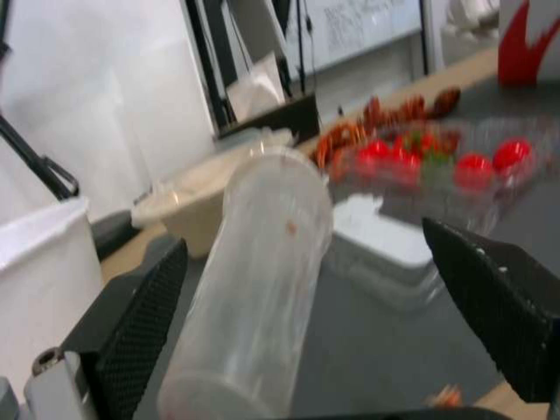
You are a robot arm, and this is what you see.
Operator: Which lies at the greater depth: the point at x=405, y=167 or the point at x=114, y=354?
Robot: point at x=405, y=167
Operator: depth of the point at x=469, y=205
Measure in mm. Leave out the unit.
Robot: 232
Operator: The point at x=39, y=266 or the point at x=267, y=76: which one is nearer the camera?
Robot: point at x=39, y=266
